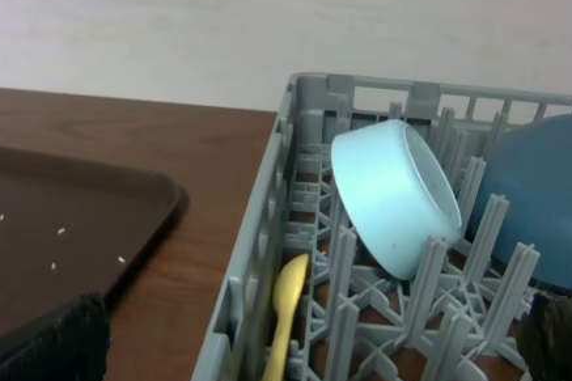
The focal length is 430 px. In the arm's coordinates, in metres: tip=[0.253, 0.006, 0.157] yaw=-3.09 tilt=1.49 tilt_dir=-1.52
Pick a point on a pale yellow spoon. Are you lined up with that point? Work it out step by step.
Pale yellow spoon: pixel (289, 284)
Spot straight below the gripper: below the image
Gap right in the image ≈ -0.010 m
Gap up in the image ≈ 0.145 m
Image right, in the arm's axes = (cos(yaw), sin(yaw)) = (cos(-3.09), sin(-3.09)) = (-0.999, -0.052)
Image up, in the arm's axes = (-sin(yaw), cos(yaw)) = (0.052, -0.999)
Move = gap right × image right + gap up × image up = -0.010 × (-0.999, -0.052) + 0.145 × (0.052, -0.999) = (0.018, -0.144) m
New position = tip + move = (0.253, 0.006) + (0.018, -0.144) = (0.271, -0.138) m
Length of the move = √(0.018² + (-0.144)²) = 0.145 m
Lined up (within 0.02 m)? 0.145 ≥ 0.02, so no
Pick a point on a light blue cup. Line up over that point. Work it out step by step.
Light blue cup: pixel (397, 194)
Spot straight below the gripper: below the image
Gap right in the image ≈ 0.055 m
Gap up in the image ≈ 0.155 m
Image right, in the arm's axes = (cos(yaw), sin(yaw)) = (cos(-3.09), sin(-3.09)) = (-0.999, -0.052)
Image up, in the arm's axes = (-sin(yaw), cos(yaw)) = (0.052, -0.999)
Move = gap right × image right + gap up × image up = 0.055 × (-0.999, -0.052) + 0.155 × (0.052, -0.999) = (-0.047, -0.158) m
New position = tip + move = (0.253, 0.006) + (-0.047, -0.158) = (0.206, -0.152) m
Length of the move = √((-0.047)² + (-0.158)²) = 0.165 m
Lined up before moving (within 0.02 m)? 0.165 ≥ 0.02, so no
